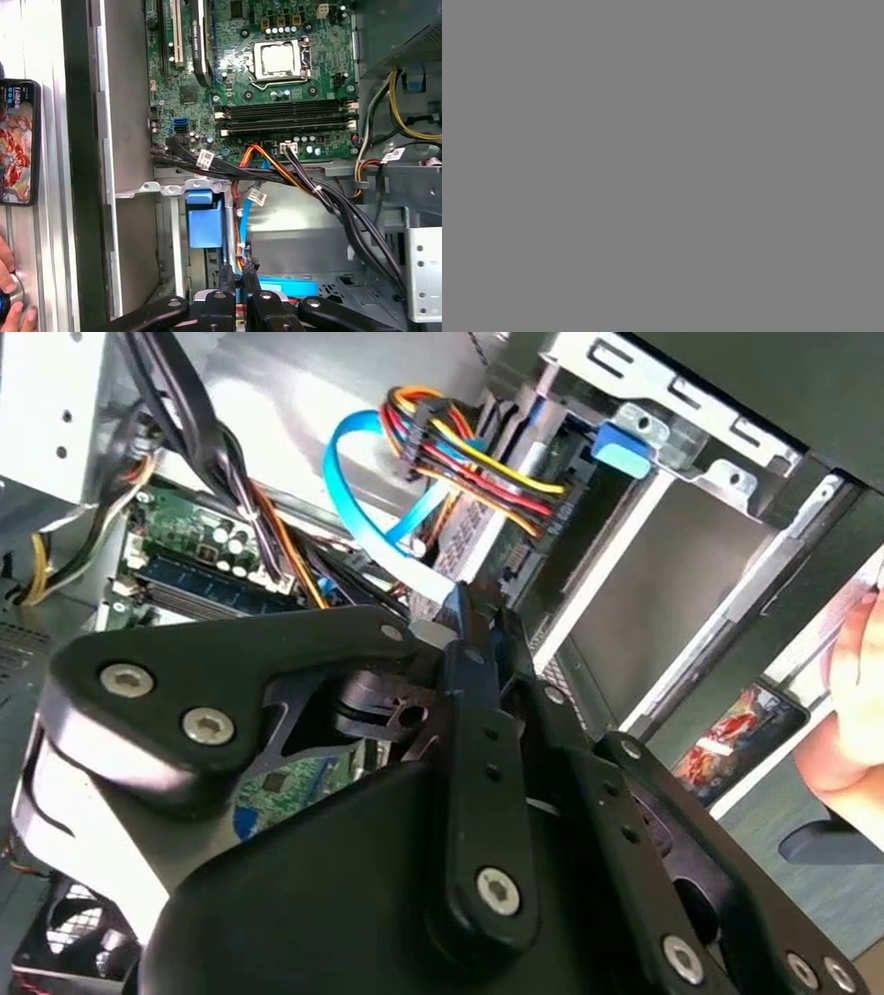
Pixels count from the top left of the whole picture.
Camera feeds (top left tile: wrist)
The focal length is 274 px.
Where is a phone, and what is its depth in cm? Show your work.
Position in the image: (17, 141)
Edges: (20, 79), (20, 205)
Size in the image = 205 - 79 = 126 px
Actual size: about 16.4 cm
Distance from the camera = focal length * actual size / size in the image = 274 * 16.4 / 126 = 35.7 cm
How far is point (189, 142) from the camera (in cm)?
32.6
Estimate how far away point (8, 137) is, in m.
0.36
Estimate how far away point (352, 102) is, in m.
0.30
